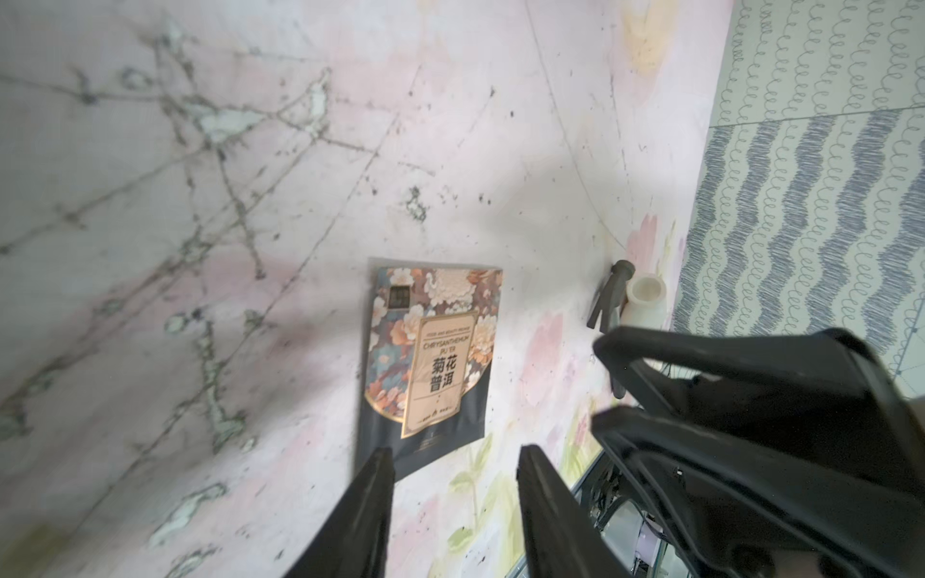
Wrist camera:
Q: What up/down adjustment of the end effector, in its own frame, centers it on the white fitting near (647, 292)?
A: down: 6.6 centimeters
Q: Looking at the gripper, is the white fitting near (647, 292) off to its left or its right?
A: right
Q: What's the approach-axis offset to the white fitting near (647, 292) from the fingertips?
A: 22.1 centimeters
